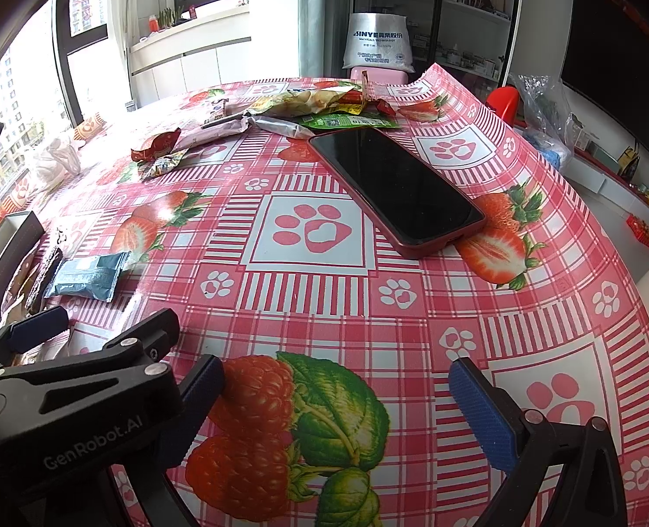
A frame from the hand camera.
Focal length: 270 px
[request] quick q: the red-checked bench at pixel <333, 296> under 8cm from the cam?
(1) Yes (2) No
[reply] 2
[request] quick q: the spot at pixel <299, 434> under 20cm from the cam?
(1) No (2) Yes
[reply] 2
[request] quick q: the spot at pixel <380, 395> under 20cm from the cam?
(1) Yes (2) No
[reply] 1
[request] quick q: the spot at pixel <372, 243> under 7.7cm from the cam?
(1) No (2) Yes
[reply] 1
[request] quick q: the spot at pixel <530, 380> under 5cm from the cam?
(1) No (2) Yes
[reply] 1
